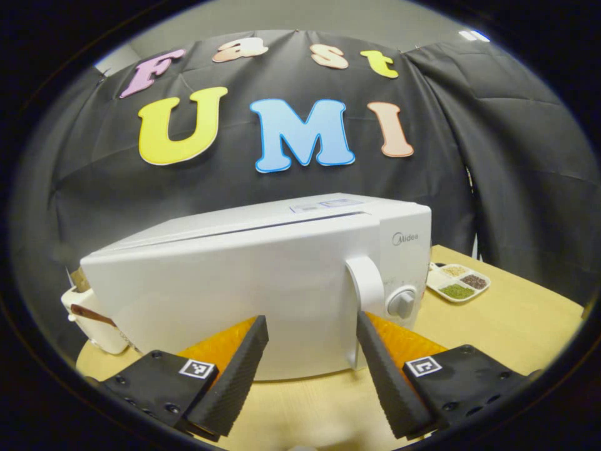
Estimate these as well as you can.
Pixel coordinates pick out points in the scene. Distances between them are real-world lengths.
The straight-line distance between point (342, 176) and point (403, 335) is 0.659 metres.
A straight line from point (170, 105) to point (318, 246) would be 0.789 metres long.
The range from the camera to point (390, 225) is 0.176 metres.
Point (441, 320) is at a depth of 0.282 metres.
Relative to the camera, point (342, 176) sits at a depth of 0.685 metres.
In camera coordinates, point (446, 106) has a depth of 0.678 metres.
The depth at point (403, 335) is 0.095 metres.
From the lens, point (170, 105) is about 0.487 metres away.
